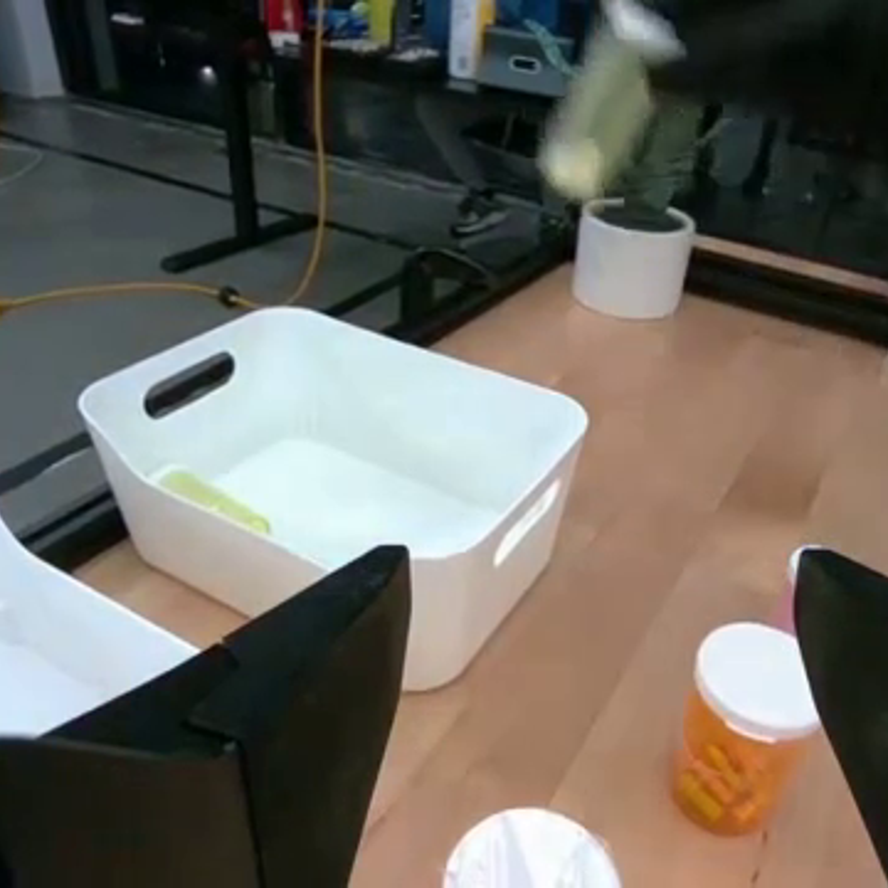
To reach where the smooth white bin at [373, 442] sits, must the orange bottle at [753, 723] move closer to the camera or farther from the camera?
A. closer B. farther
B. farther
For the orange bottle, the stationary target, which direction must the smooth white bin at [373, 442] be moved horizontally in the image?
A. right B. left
A. right
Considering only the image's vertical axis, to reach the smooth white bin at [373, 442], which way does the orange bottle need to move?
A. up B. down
A. up
